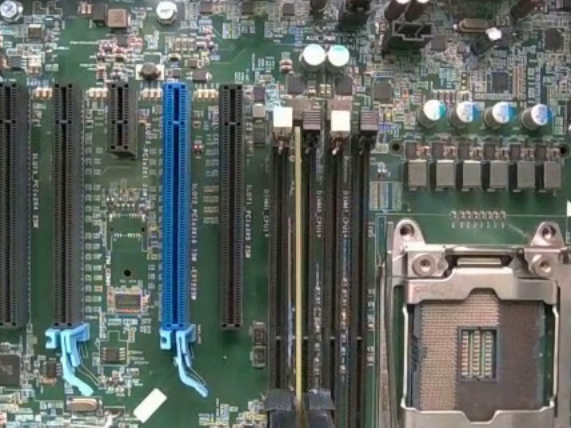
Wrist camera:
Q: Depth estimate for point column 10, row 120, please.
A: Around 192 millimetres.
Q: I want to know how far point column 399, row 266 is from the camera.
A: Around 205 millimetres.
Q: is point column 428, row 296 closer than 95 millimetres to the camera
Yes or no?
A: No.
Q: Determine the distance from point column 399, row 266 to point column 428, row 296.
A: Around 16 millimetres.
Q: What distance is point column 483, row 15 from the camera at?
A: Around 214 millimetres.
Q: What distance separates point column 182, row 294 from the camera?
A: Around 194 millimetres.
